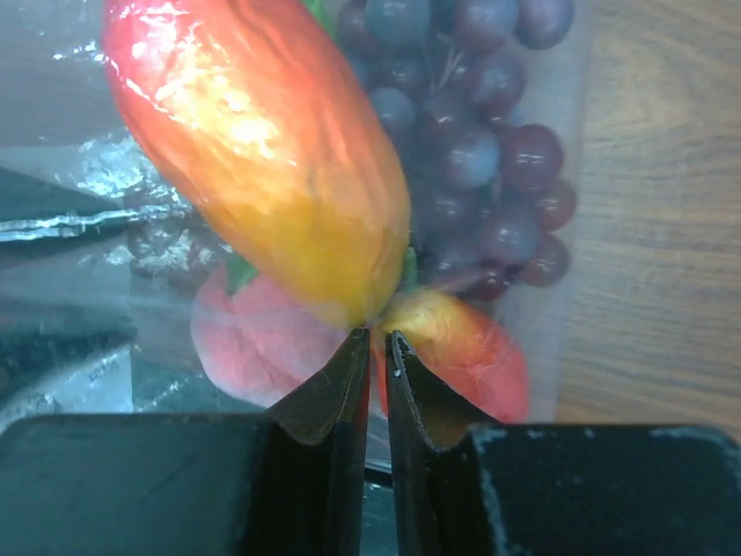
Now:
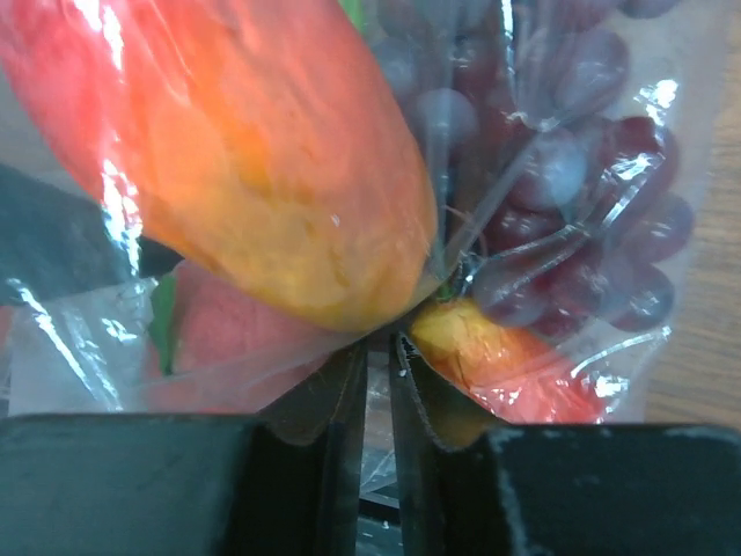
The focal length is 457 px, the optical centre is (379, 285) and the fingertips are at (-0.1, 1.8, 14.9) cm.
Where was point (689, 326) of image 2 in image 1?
[588, 286]
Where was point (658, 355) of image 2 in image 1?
[567, 313]
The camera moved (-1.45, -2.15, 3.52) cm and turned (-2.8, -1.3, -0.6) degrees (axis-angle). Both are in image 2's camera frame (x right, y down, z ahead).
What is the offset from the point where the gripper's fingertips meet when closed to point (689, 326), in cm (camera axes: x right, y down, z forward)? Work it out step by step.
Same point in image 1: (588, 286)
Lens distortion: small
Corrected for the turn = (588, 286) rotated by (2.8, 1.3, 0.6) degrees = (601, 266)
Parallax in x = 601 − 689 = -88 px
Pixels from centre = 601 − 379 = 222 px
Depth = (focal length × move right − pixels from centre × move ahead) ÷ parallax = (457 × (-1.45) − 222 × 3.52) ÷ (-88) = (-662.65 − 781.44) ÷ (-88) = -1444.09 ÷ (-88) = 16.4 cm
Right of the camera ≈ 11.3 cm
Down from the camera ≈ 1.5 cm
From the fingertips = (right, down, depth) − fingertips = (11.3, 1.5, 16.4) − (-0.1, 1.8, 14.9) = (11.4, -0.3, 1.5) cm
Between the fingers? no
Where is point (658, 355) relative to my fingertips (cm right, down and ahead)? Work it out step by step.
Same point in image 1: (567, 313)
Lens distortion: small
Corrected for the turn = (567, 313) rotated by (2.8, 1.3, 0.6) degrees = (579, 293)
Parallax in x = 579 − 658 = -79 px
Pixels from centre = 579 − 379 = 200 px
Depth = (focal length × move right − pixels from centre × move ahead) ÷ parallax = (457 × (-1.45) − 200 × 3.52) ÷ (-79) = (-662.65 − 704) ÷ (-79) = -1366.65 ÷ (-79) = 17.3 cm
Right of the camera = (x − centre x) × depth ÷ focal length = (658 − 379) × 17.3 ÷ 457 = 10.6 cm
Down from the camera = (y − centre y) × depth ÷ focal length = (355 − 285) × 17.3 ÷ 457 = 2.6 cm
From the fingertips = (right, down, depth) − fingertips = (10.6, 2.6, 17.3) − (-0.1, 1.8, 14.9) = (10.7, 0.8, 2.4) cm
Between the fingers? no
